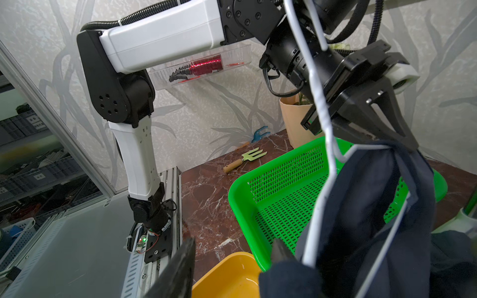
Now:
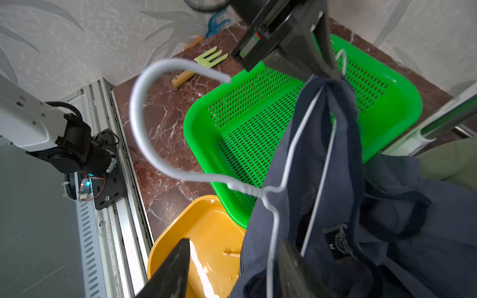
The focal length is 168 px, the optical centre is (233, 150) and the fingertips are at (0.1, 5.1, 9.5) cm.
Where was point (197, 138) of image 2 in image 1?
[239, 205]
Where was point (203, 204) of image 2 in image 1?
[236, 266]
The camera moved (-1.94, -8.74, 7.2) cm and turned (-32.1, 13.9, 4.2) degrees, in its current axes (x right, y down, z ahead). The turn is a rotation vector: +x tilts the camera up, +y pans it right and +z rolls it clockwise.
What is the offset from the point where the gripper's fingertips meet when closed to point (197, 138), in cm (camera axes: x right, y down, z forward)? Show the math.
Same point in image 1: (239, 205)
Lens distortion: small, but non-square pixels can throw off triangulation
Estimated depth ≈ 31.9 cm
Right of the camera ≈ -6.7 cm
Down from the camera ≈ -2.0 cm
Offset = (right, down, depth) - fingertips = (-6.7, -2.0, 31.9) - (0.1, 5.1, 9.5) = (-6.8, -7.1, 22.4) cm
Between the fingers? no
